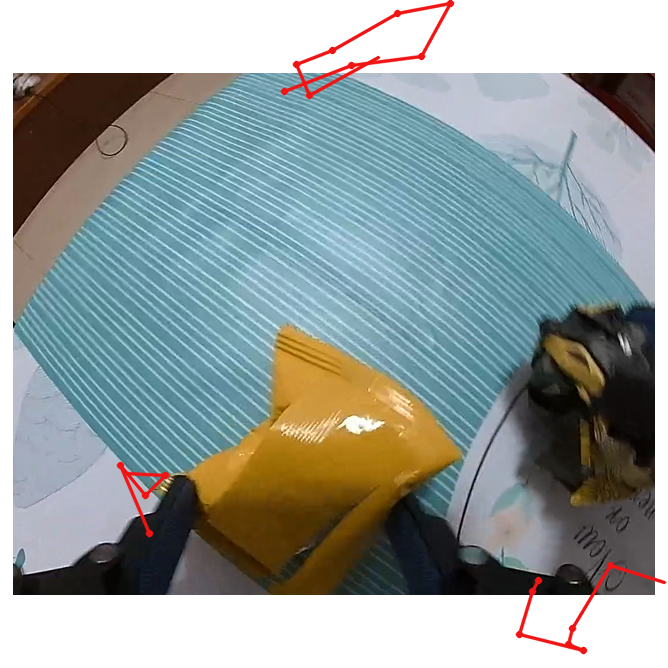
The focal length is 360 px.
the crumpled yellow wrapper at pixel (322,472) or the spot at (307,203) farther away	the spot at (307,203)
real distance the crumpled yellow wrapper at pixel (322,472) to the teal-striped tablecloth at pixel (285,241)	8.9 centimeters
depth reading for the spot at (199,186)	14.9 centimeters
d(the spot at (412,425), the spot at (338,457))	2.4 centimeters
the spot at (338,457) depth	10.3 centimeters
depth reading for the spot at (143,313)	13.3 centimeters
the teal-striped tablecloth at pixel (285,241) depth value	14.1 centimeters
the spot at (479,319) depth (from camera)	13.5 centimeters
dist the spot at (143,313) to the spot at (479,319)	13.4 centimeters
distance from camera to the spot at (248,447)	10.4 centimeters
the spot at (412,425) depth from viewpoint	10.5 centimeters
